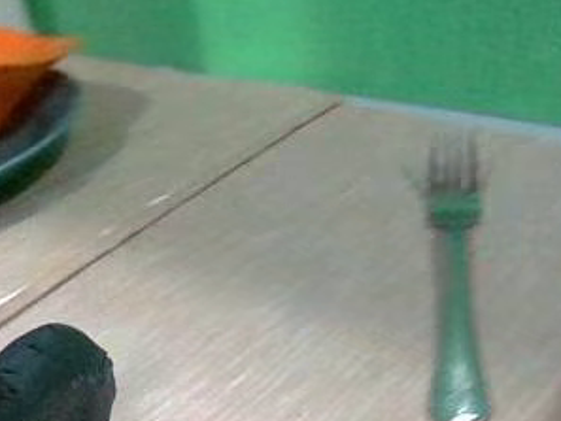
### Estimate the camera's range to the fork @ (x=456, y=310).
Approximately 29.2 cm

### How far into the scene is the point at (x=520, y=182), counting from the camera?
Approximately 37.2 cm

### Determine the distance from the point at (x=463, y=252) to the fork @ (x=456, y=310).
Approximately 4.2 cm

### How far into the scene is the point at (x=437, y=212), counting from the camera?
Approximately 35.8 cm

